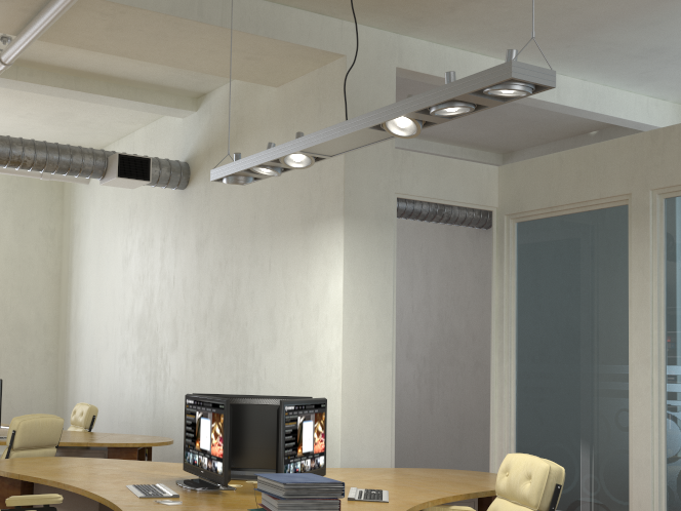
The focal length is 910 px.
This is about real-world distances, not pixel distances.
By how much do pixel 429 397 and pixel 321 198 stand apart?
626 cm

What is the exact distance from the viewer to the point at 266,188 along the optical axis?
8.78 metres

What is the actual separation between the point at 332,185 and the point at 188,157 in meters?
2.80

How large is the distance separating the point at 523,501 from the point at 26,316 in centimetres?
948

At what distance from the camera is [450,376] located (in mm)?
13262

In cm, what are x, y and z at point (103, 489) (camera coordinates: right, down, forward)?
(-137, 136, 509)

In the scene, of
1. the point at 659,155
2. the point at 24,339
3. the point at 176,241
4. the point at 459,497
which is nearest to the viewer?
the point at 459,497

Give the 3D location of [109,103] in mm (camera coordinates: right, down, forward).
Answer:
(-2487, -1654, 9675)

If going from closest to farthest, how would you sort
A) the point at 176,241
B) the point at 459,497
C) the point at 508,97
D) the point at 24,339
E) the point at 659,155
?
the point at 508,97
the point at 459,497
the point at 659,155
the point at 176,241
the point at 24,339

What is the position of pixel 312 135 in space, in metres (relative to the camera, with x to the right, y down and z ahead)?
(-0.19, -0.75, 5.86)

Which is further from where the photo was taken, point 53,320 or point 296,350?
point 53,320

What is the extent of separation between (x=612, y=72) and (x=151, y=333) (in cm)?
562

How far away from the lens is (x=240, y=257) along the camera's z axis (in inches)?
356

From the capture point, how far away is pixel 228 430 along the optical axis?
517cm

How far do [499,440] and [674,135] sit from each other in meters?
2.99

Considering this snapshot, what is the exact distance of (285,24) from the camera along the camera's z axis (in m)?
7.58

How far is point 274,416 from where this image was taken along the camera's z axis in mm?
5973

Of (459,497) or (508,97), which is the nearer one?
(508,97)

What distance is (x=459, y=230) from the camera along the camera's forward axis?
13.4 metres

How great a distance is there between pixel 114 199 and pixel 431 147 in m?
4.16

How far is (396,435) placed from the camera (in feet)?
46.1

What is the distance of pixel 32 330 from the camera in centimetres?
1287

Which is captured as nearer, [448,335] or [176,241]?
[176,241]
